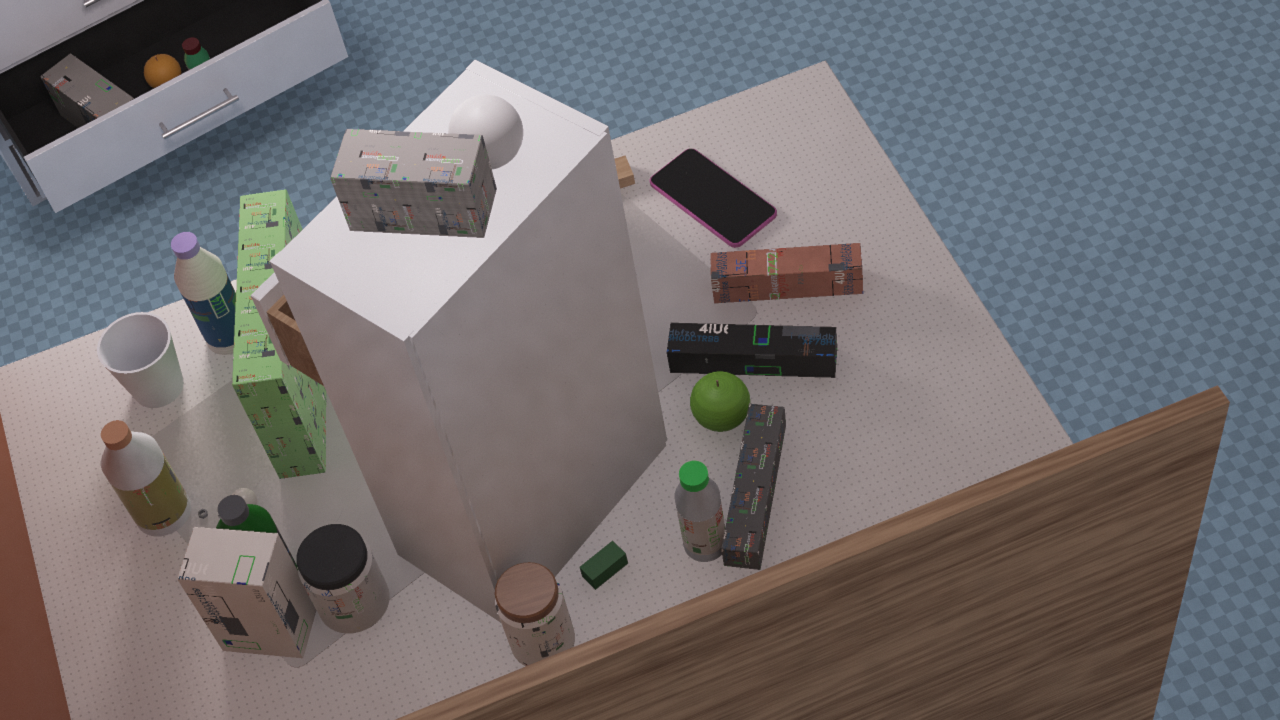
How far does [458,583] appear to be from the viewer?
2.049 m

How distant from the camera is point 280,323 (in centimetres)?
187.1

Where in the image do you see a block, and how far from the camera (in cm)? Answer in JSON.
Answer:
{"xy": [604, 565], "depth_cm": 205.6}

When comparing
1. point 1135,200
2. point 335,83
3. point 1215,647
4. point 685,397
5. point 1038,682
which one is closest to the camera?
point 1038,682

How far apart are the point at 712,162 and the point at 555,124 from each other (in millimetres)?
657

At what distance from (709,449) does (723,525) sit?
0.440 feet

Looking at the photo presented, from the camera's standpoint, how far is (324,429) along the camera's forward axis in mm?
2217

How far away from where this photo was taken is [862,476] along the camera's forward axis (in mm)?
2110

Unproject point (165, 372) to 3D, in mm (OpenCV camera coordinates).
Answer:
(-549, 14, 2226)

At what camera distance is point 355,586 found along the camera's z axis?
1996mm

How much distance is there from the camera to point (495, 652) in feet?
6.680

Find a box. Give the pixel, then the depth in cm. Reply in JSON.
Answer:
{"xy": [414, 183], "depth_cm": 163.3}

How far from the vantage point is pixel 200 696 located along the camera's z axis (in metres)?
2.046

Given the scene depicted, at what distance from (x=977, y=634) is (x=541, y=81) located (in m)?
1.975

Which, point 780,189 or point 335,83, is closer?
point 780,189

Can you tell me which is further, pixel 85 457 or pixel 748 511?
pixel 85 457

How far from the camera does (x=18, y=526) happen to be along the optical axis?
2.156 m

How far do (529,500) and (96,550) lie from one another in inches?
21.73

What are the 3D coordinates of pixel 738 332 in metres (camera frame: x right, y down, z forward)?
(0.112, -0.031, 2.188)
